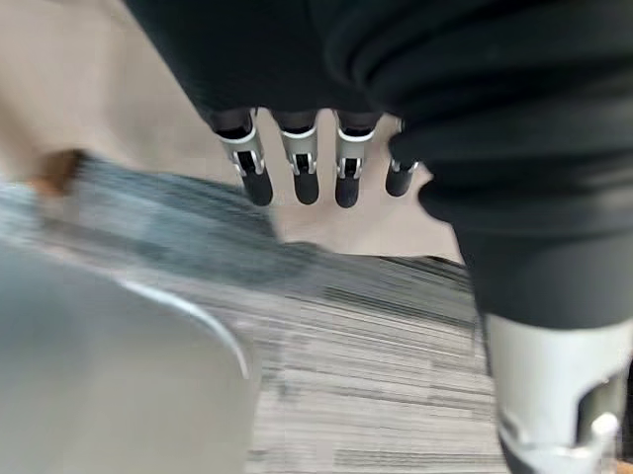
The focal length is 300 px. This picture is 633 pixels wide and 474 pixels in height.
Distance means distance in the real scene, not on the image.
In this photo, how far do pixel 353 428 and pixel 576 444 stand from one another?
1.973ft

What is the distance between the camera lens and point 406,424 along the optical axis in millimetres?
629

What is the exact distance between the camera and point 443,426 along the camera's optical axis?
662 millimetres

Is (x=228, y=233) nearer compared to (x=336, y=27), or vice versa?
(x=336, y=27)

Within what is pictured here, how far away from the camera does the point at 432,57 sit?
5.0 cm

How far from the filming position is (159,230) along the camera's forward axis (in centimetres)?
53.5

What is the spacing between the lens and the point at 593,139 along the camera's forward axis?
0.04m

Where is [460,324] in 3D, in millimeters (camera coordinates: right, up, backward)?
(318, -184, -703)

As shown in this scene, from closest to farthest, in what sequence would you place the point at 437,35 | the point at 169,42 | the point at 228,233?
1. the point at 437,35
2. the point at 169,42
3. the point at 228,233

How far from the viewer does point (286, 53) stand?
0.07 metres

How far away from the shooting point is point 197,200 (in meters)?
0.55

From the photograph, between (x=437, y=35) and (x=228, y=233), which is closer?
(x=437, y=35)

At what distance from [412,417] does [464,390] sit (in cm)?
14.6

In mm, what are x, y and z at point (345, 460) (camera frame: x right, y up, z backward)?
(39, -405, -566)

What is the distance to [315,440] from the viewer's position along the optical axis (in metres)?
0.55

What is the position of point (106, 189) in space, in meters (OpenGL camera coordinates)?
(-0.387, 0.101, -0.532)

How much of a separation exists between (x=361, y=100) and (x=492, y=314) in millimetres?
63

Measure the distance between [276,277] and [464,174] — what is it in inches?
20.33

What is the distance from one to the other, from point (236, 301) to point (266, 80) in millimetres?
492

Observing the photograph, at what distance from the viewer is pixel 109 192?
1.747ft

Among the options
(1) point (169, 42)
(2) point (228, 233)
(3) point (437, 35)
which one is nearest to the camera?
(3) point (437, 35)

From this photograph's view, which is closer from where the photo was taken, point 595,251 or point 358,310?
point 595,251

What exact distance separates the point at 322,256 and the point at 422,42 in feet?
1.80
